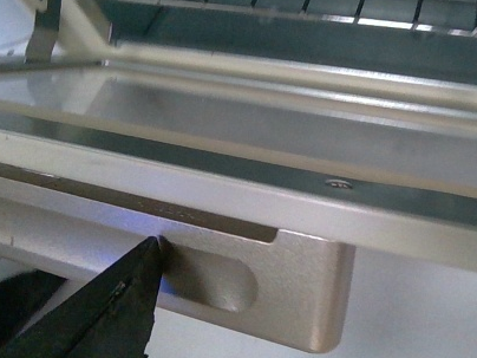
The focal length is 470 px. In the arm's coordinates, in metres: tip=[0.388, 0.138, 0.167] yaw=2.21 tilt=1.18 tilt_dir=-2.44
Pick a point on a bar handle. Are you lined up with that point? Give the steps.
Bar handle: pixel (249, 271)
Where the gripper would land, going straight down: (345, 251)
Offset right in the image ~ -0.019 m
Offset up in the image ~ -0.006 m
Image right, in the arm's axes = (cos(yaw), sin(yaw)) = (cos(2.21), sin(2.21)) = (-0.597, 0.803)
Image up, in the arm's axes = (-sin(yaw), cos(yaw)) = (-0.803, -0.597)
Move = offset right * image right + offset up * image up = -0.019 * (-0.597, 0.803) + (-0.006) * (-0.803, -0.597) = (0.016, -0.012) m
Goal = tip + move = (0.388, 0.138) + (0.016, -0.012) = (0.404, 0.126) m
Length of the move = sqrt(0.016**2 + (-0.012)**2) = 0.02000 m
Lined up (within 0.02 m)? 0.02000 >= 0.02, so no
